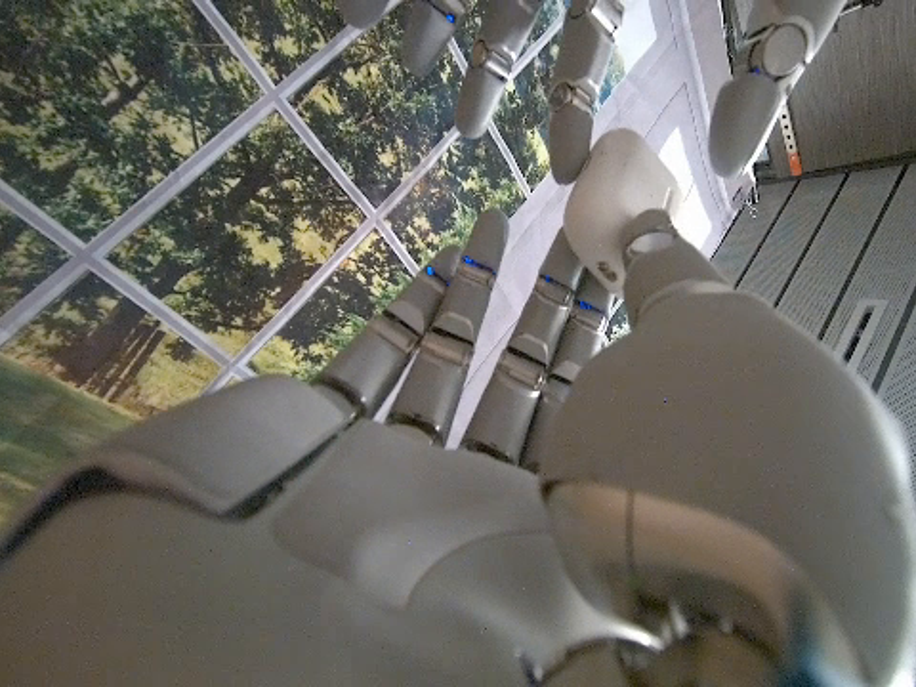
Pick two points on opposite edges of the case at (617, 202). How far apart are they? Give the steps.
Physical span ≈ 4.2 cm
Edge pixels: (579, 257), (654, 151)
Span in pixels = √((654 - 579)² + (257 - 151)²) = 130 px
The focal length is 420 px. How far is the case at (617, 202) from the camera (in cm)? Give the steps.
Distance from the camera = focal length × physical span / span in pixels = 420 × 4.2 / 130 = 13.6 cm
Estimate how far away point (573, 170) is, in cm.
14.8
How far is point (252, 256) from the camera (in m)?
0.402
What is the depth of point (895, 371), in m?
1.311
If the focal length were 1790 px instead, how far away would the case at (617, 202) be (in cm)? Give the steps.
Distance from the camera = focal length × physical span / span in pixels = 1790 × 4.2 / 130 = 57.8 cm
